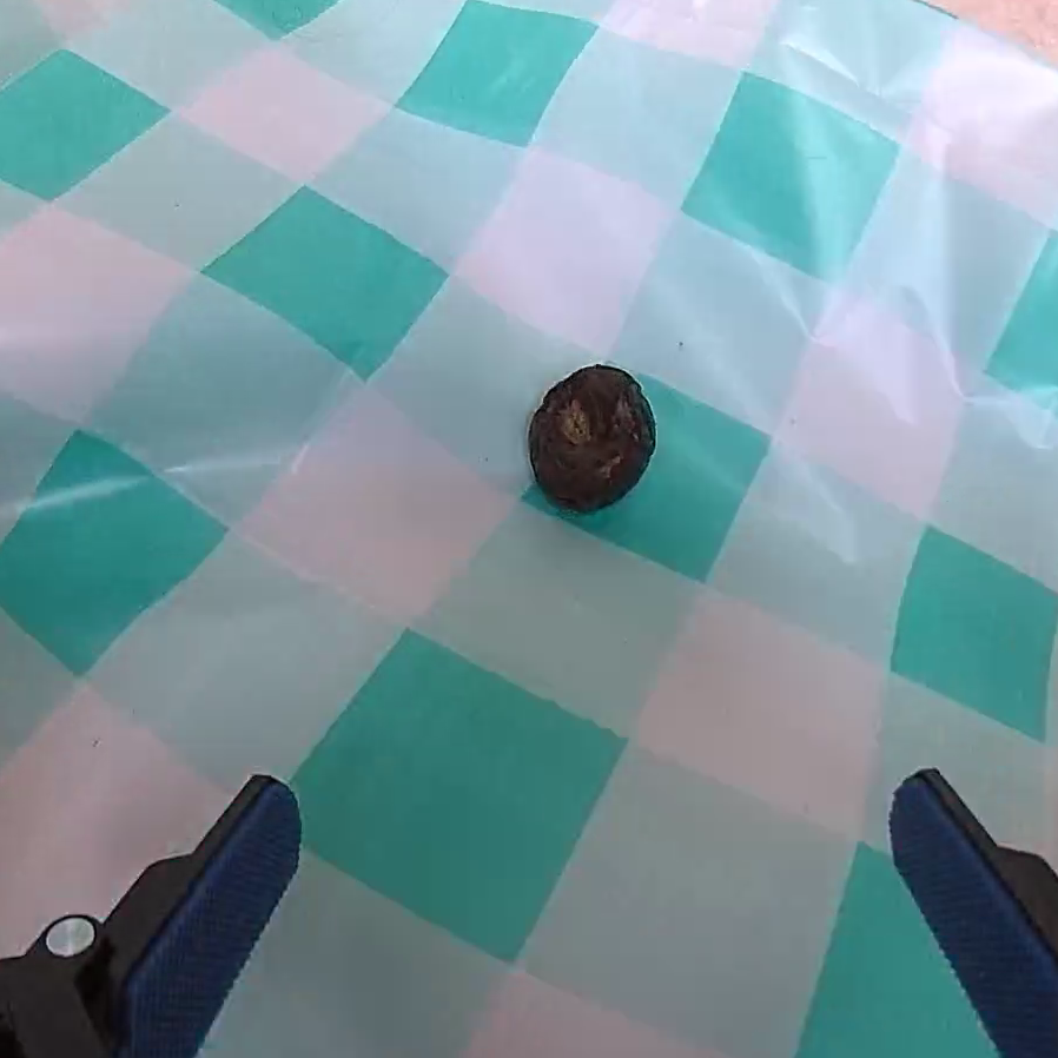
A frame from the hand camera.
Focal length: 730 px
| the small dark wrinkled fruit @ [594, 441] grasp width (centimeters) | 4 |
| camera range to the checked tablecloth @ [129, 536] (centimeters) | 16 |
